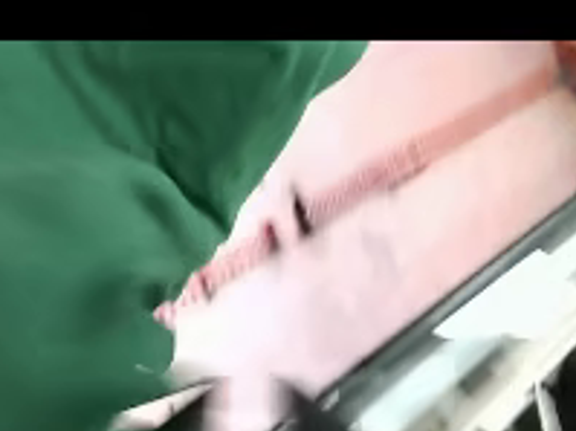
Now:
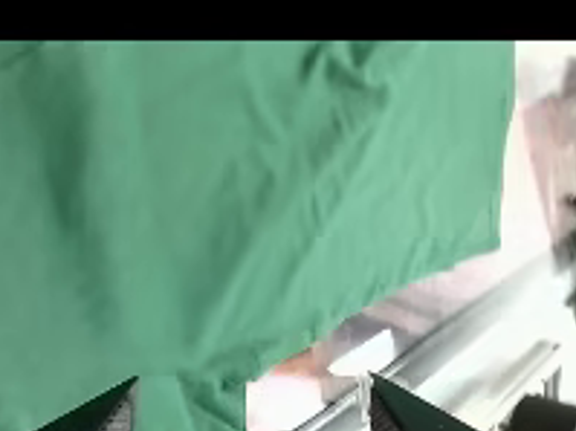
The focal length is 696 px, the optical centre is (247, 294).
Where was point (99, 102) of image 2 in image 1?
out of view
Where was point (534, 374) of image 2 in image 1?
out of view
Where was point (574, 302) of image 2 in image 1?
out of view
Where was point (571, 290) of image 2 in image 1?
out of view
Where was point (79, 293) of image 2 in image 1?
out of view
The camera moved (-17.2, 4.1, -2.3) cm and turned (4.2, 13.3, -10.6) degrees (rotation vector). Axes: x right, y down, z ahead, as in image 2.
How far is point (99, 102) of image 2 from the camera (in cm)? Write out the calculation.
In image 1: out of view, so can't triangulate
Depth: about 32.9 cm
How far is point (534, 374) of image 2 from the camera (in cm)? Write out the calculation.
In image 1: out of view, so can't triangulate
Depth: about 85.2 cm
